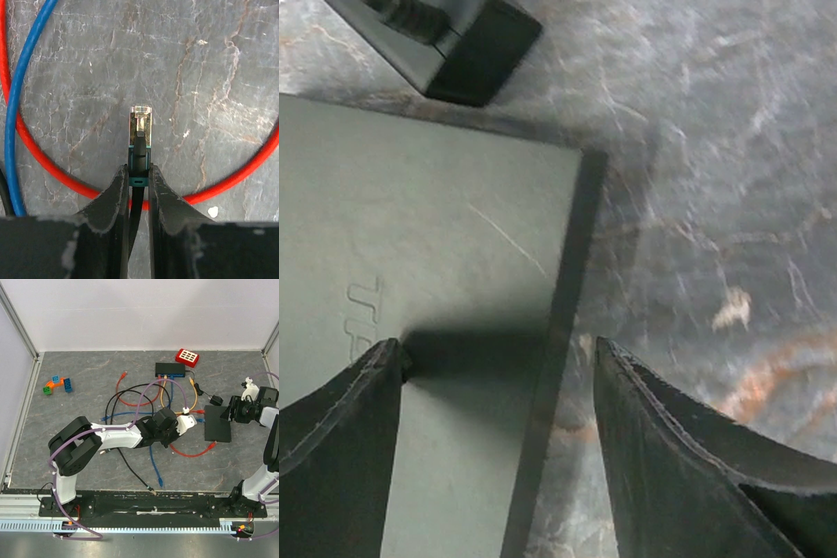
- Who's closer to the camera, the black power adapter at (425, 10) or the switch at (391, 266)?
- the black power adapter
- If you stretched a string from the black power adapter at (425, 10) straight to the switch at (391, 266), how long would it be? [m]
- 0.061 meters
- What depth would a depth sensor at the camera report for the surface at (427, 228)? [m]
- 0.140 meters
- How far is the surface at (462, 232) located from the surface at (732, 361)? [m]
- 0.073 meters
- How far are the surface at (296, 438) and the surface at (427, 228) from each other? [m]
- 0.068 meters
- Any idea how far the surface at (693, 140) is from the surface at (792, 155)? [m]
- 0.022 meters
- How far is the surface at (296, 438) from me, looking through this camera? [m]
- 0.082 meters
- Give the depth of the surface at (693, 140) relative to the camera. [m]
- 0.143 meters
